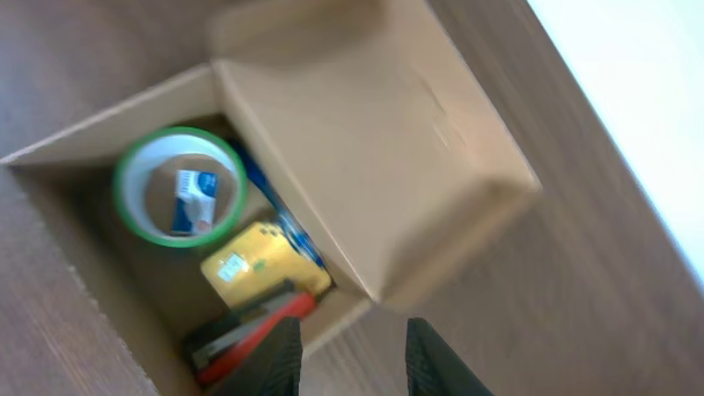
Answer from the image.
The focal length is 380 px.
- is the camera less than 51cm away from the spot at pixel <317, 364>
= yes
- Tell me which of the spot at pixel <42, 215> and the spot at pixel <504, 218> is more distant from the lens.
= spot at pixel <504, 218>
- So how far away from us is the spot at pixel <432, 112> in this picture in cm?
= 28.9
- Is the gap between the camera and the spot at pixel <270, 200> smaller than 50cm?
= yes
- Which is further off, the spot at pixel <30, 154> or the spot at pixel <466, 375>?
= spot at pixel <30, 154>
- The spot at pixel <466, 375> and the spot at pixel <42, 215>: distance in cm?
= 24.6
